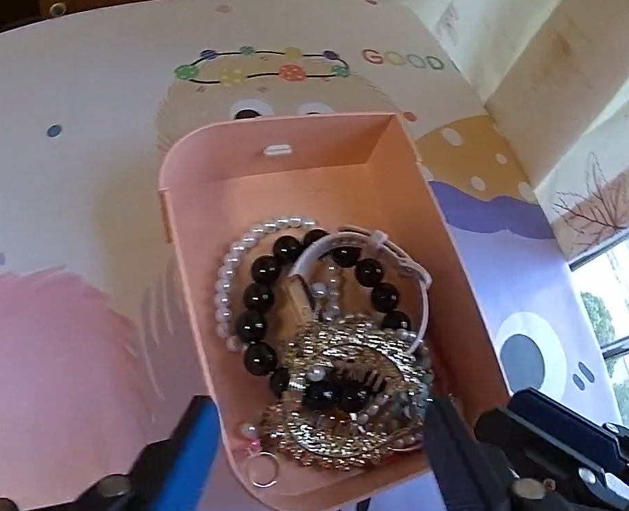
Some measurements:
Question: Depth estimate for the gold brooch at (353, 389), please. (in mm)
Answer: 177

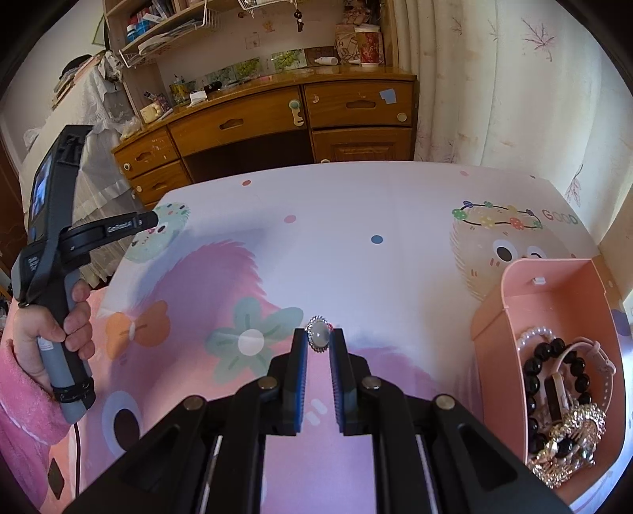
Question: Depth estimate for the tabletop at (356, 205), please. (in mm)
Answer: 240

